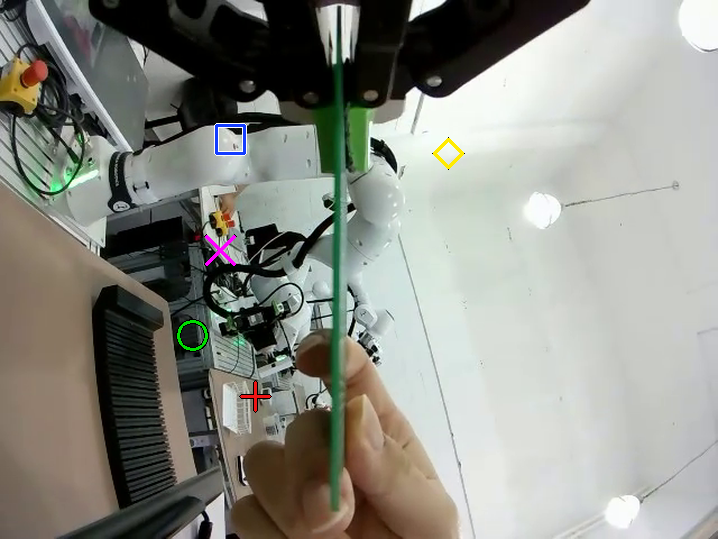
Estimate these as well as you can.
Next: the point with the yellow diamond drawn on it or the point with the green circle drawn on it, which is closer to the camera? Looks like the point with the green circle drawn on it.
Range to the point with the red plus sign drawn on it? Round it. Maybe 7 ft.
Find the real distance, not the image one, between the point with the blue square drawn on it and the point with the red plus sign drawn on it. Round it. My estimate is 6 ft.
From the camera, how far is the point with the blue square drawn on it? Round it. About 2 ft.
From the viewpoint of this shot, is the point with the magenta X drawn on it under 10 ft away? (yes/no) yes
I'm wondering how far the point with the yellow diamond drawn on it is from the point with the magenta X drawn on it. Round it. ~12 ft
